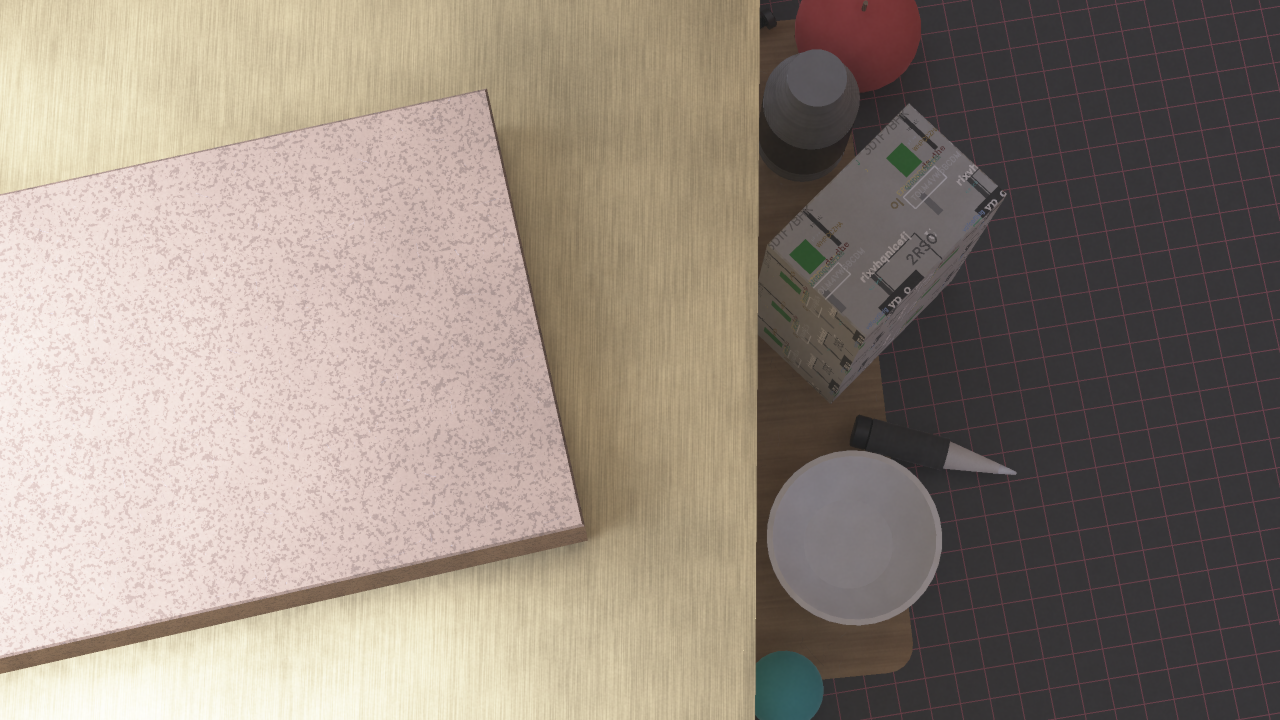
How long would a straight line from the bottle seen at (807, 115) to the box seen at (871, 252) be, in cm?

Just about 13.3 centimeters.

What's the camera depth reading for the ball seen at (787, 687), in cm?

109.4 centimeters, roughly.

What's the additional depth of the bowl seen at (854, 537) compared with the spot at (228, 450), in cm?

It's 47.1 centimeters deeper.

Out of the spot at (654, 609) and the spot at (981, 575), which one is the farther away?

I'd go with the spot at (981, 575).

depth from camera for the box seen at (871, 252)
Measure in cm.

I'd say 99.2 centimeters.

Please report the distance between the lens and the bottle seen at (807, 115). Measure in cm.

About 109.9 centimeters from the camera.

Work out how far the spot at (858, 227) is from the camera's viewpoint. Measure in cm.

99.4 centimeters or so.

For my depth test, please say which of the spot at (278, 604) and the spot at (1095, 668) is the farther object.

It's the spot at (1095, 668).

